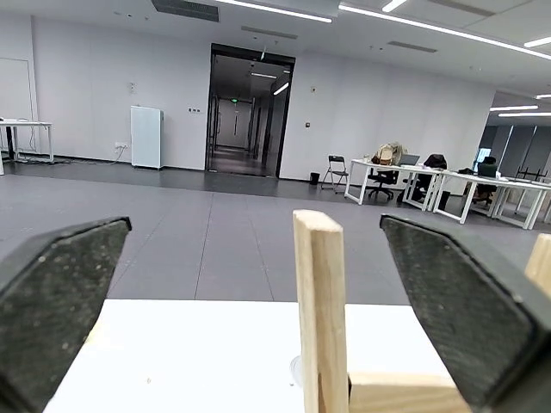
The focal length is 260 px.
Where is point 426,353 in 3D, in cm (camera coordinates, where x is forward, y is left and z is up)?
(37.7, -22.8, -20.2)

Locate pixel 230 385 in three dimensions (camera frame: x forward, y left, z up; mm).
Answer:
(292, 43, -192)

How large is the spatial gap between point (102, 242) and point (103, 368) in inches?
11.85

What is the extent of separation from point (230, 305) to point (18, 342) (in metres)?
0.397

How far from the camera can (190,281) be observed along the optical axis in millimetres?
1743

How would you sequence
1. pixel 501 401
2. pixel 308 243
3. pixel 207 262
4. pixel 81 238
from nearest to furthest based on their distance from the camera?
1. pixel 501 401
2. pixel 81 238
3. pixel 308 243
4. pixel 207 262

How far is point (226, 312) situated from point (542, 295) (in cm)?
40.2

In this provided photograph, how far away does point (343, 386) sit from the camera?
0.136 m

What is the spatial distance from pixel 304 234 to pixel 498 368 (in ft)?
0.307

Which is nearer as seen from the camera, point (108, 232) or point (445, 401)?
point (108, 232)

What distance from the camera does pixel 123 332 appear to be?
0.345 m

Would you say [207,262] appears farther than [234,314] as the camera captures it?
Yes

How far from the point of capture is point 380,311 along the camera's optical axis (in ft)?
1.508

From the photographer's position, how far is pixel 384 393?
150mm

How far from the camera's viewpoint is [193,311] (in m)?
0.401

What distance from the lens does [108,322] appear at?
35.9 centimetres

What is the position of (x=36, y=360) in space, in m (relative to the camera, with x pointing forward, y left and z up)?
(0.053, 0.048, -0.030)

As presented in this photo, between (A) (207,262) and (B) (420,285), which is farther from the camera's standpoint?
(A) (207,262)

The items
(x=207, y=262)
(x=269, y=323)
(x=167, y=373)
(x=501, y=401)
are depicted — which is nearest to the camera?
(x=501, y=401)

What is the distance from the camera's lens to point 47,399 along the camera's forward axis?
5.5 centimetres

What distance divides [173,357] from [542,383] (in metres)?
0.351

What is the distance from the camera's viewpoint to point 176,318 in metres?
0.380

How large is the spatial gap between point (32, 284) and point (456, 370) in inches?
3.73
